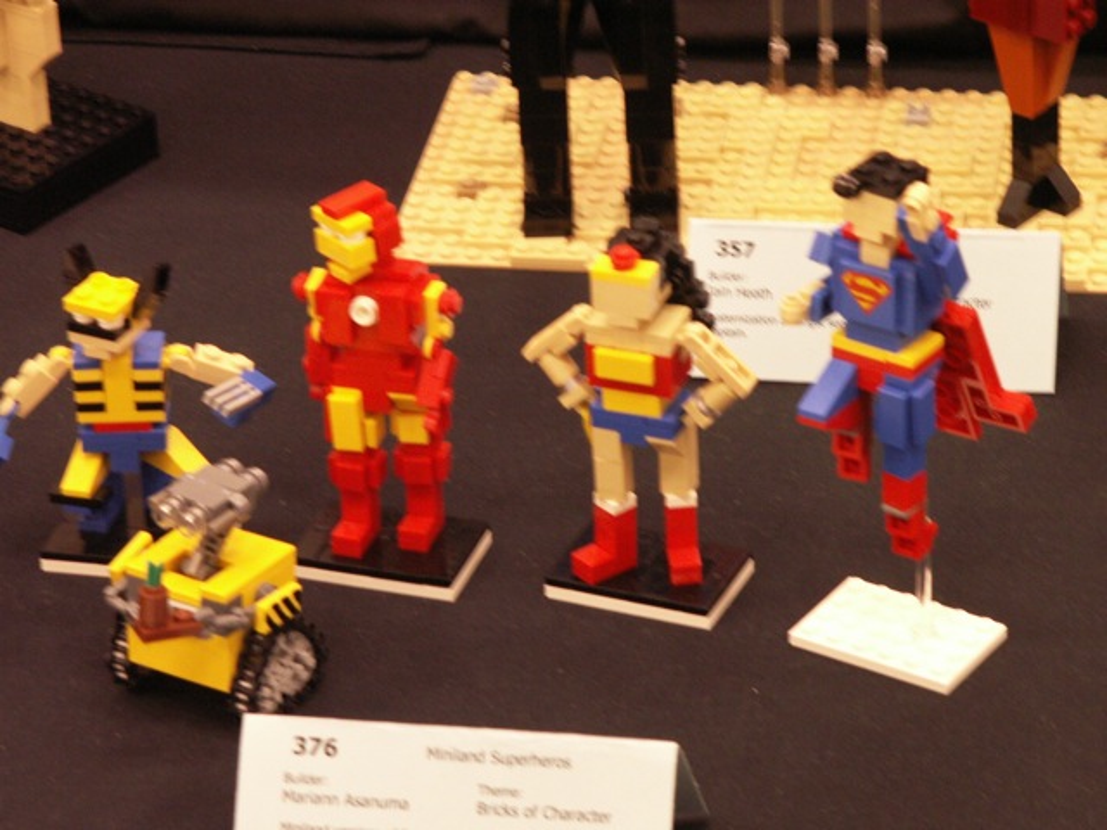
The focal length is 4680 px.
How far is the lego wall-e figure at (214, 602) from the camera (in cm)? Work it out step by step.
Endpoints: (238, 461), (238, 713)
Real size ≈ 6.6 cm
Size in pixels = 713 - 461 = 252 px
Depth = focal length · real size / size in pixels = 4680 · 6.6 / 252 = 122.6 cm
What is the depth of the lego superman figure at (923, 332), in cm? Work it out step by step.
Endpoints: (874, 152), (923, 560)
Real size ≈ 10.7 cm
Size in pixels = √((923 - 874)² + (560 - 152)²) = 411 px
Depth = focal length · real size / size in pixels = 4680 · 10.7 / 411 = 121.8 cm
